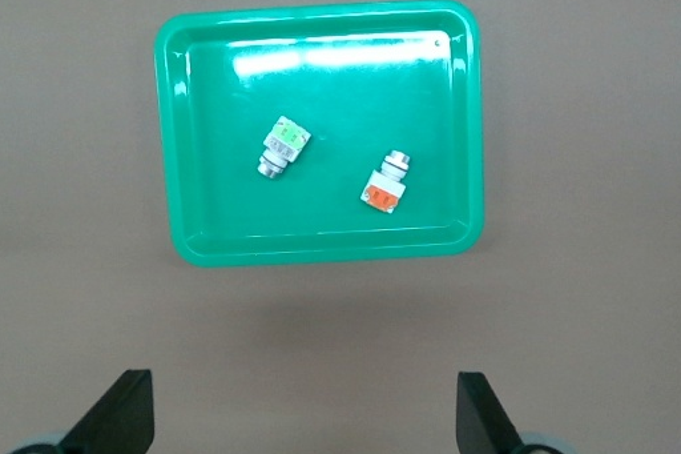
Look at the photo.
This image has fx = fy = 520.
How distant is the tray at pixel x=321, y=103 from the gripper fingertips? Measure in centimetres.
42.1 cm

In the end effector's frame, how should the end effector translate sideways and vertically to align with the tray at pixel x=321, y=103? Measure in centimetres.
1.0 cm left; 11.9 cm up

